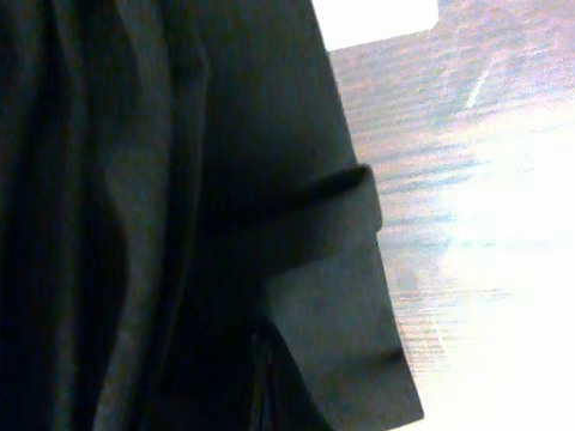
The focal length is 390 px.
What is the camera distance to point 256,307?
0.10 m

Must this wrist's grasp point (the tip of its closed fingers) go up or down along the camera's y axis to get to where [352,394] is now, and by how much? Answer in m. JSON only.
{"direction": "down", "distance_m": 0.020}

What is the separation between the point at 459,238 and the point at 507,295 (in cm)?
2.1

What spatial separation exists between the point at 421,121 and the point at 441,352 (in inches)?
2.61

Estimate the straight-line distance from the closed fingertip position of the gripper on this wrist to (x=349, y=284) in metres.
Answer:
0.03

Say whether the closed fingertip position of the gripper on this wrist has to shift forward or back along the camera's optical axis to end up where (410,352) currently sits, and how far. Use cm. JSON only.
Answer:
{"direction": "forward", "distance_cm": 2.0}

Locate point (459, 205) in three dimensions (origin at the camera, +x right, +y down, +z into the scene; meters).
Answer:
(0.041, -0.002, 0.095)

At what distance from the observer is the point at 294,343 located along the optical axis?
109 millimetres

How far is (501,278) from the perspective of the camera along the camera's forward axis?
10.1 centimetres

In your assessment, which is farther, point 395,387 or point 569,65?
point 395,387

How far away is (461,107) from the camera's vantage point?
8.6cm

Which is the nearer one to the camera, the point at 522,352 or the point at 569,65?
the point at 569,65

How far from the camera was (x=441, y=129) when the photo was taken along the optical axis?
0.291 feet

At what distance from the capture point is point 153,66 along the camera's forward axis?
8.6 centimetres

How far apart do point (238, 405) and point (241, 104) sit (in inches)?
2.49

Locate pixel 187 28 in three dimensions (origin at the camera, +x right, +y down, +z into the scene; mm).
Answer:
(-22, -41, 84)

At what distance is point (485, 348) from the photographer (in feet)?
0.36

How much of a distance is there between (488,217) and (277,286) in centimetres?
5.4

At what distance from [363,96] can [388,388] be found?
86mm

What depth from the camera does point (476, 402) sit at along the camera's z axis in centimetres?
11.8

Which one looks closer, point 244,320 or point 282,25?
point 282,25

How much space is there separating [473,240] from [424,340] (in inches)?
1.32

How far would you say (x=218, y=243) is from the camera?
0.10 metres

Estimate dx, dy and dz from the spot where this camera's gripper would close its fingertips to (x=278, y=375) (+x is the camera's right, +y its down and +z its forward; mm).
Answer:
(4, -5, -24)

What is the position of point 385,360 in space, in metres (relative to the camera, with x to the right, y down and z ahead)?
(0.029, 0.043, 0.116)
